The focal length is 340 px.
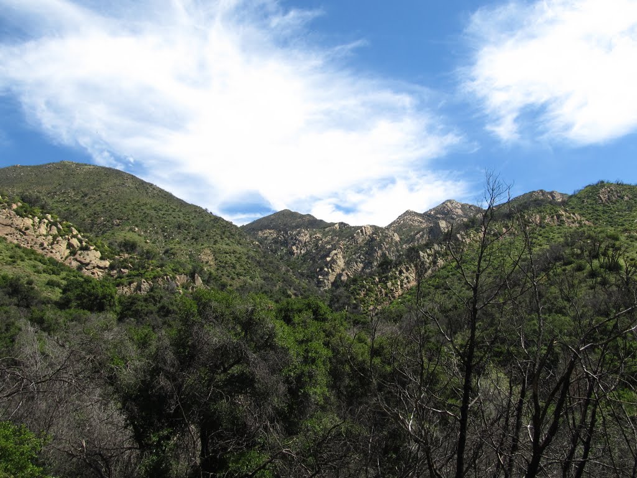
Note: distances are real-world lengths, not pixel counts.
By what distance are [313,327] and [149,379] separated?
7.86 meters

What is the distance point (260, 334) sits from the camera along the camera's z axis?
11875mm

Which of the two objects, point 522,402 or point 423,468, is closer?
point 522,402

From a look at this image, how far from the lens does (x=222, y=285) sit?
1853 inches

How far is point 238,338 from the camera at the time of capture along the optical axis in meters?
11.2

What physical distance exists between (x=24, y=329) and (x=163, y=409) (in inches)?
682

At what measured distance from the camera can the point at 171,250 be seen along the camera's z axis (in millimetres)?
51812

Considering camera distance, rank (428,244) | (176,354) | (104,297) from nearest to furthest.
(176,354), (104,297), (428,244)

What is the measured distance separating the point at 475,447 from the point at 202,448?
9.78 metres

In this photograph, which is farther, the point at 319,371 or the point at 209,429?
the point at 319,371

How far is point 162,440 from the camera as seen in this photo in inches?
379

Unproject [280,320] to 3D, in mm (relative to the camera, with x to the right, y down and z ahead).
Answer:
(-1509, 3280, 13758)

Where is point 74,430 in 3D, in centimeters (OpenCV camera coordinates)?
(-894, 702, 1259)

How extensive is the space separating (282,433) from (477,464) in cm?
888

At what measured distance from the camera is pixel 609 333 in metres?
2.64

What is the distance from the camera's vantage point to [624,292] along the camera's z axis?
418cm

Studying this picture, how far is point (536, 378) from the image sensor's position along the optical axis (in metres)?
2.39

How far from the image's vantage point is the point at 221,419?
9.67 metres

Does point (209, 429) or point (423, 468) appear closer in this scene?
point (423, 468)

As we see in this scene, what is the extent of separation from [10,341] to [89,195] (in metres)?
44.0

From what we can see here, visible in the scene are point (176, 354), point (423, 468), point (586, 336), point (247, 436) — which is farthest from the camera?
point (176, 354)

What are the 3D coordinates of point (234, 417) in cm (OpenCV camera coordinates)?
(-236, 505, 969)

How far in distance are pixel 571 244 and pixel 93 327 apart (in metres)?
37.3
